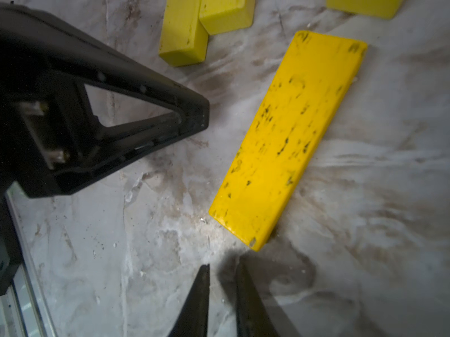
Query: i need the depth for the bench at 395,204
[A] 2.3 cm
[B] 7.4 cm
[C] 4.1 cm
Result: B
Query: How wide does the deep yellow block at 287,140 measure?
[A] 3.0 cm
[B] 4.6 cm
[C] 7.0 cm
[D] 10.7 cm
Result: A
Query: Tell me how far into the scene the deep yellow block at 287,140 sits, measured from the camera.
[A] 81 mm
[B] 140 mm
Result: A
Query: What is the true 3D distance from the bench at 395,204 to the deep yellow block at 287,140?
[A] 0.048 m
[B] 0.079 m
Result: A
